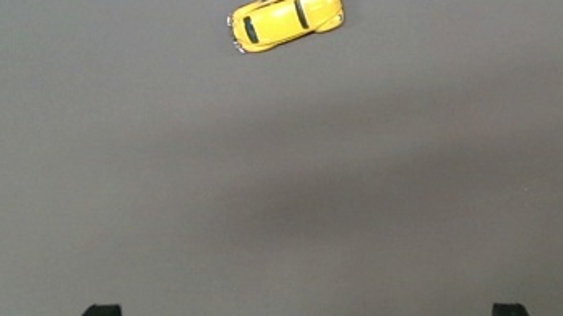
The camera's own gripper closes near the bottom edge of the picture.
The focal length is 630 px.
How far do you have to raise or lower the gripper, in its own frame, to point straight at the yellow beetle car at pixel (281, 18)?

up by 8.0 cm

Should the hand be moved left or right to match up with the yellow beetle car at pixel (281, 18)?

left

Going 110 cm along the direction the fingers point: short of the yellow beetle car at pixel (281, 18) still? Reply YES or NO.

NO

